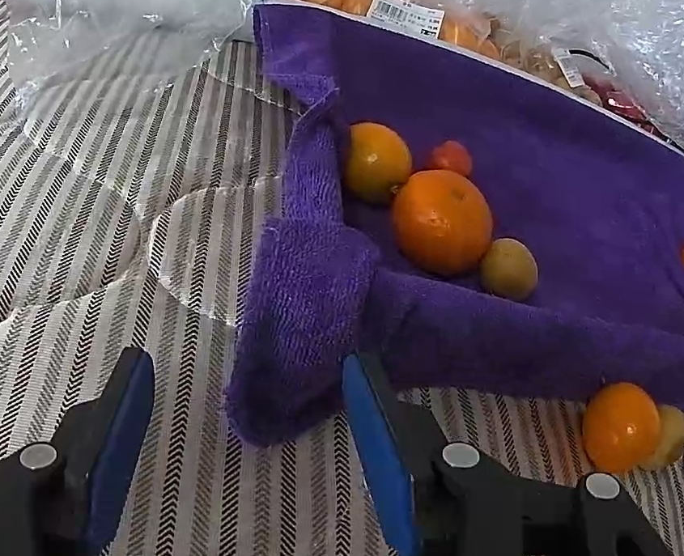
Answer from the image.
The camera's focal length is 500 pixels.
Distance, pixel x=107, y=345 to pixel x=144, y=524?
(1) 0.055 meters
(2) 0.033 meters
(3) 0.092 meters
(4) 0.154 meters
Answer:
(1) 0.055 meters
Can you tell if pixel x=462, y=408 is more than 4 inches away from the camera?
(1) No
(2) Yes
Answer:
(2) Yes
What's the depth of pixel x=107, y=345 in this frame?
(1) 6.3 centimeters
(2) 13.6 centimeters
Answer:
(2) 13.6 centimeters
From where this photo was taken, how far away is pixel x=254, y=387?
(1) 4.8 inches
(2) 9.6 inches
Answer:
(1) 4.8 inches
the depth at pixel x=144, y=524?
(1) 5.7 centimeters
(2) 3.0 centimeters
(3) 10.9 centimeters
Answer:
(3) 10.9 centimeters
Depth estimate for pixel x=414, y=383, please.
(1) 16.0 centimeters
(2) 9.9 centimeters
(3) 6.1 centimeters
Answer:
(1) 16.0 centimeters
